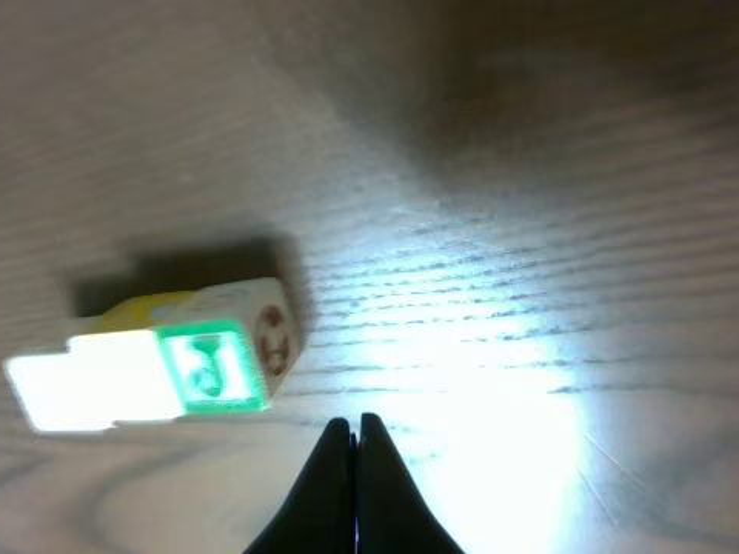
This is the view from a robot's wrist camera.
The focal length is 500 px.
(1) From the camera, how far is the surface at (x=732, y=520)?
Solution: 155 millimetres.
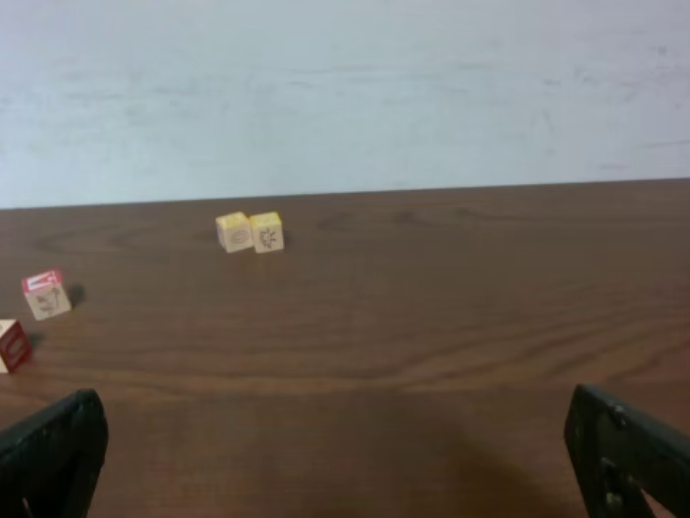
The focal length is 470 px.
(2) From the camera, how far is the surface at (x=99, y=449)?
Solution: 92 millimetres.
